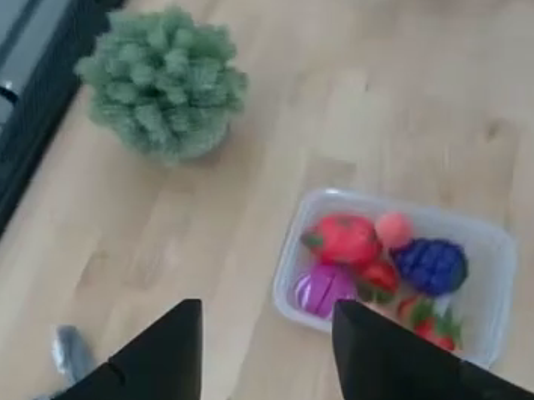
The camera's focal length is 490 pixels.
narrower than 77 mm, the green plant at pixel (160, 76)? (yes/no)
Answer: No.
